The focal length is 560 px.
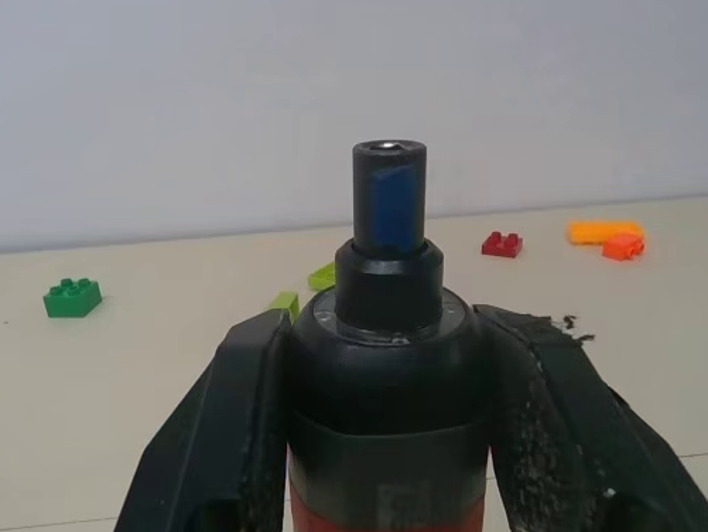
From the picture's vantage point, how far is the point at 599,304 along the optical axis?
458mm

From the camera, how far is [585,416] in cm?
6.4

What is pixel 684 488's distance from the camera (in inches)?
2.44

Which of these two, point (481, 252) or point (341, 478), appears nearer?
point (341, 478)

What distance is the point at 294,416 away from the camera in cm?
8.5

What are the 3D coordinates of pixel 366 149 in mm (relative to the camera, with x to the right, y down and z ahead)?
(2, -16, 78)

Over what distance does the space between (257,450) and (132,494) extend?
0.01 metres

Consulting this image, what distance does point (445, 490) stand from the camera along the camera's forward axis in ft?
0.27

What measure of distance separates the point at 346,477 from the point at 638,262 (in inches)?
20.46

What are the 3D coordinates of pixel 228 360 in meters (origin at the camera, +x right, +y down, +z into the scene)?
(-0.017, 0.013, 0.075)

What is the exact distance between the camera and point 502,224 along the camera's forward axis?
0.63 metres

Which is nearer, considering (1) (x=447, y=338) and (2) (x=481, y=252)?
(1) (x=447, y=338)

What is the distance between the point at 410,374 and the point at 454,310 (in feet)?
0.05

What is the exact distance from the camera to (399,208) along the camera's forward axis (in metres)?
0.08

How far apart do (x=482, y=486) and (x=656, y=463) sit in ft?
0.11

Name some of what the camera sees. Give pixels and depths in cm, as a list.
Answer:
- electric screwdriver (389, 401): 7.7 cm

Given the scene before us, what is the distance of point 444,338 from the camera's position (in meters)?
0.08
